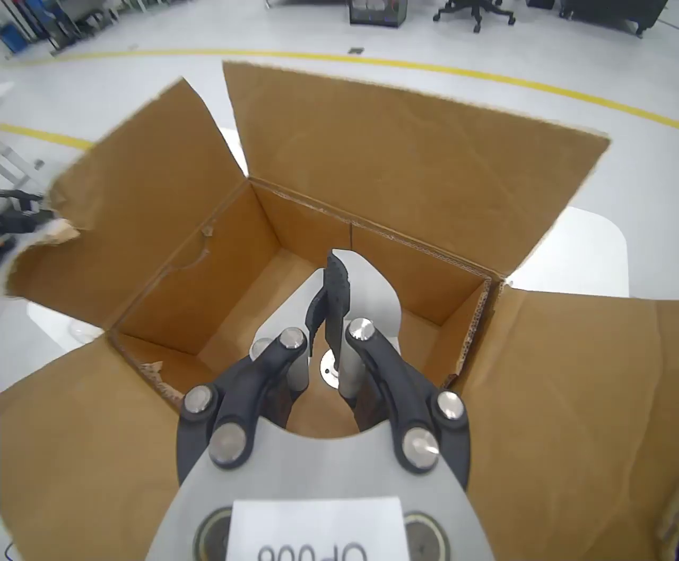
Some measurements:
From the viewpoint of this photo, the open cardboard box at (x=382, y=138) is 19.6 centimetres away.
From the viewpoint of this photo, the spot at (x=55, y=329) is 43.4 centimetres away.
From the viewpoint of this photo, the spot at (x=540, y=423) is 13.9 centimetres away.
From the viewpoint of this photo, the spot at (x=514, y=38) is 190.6 centimetres away.
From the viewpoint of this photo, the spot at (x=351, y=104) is 19.1 centimetres away.
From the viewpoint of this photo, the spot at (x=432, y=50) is 189.6 centimetres away.
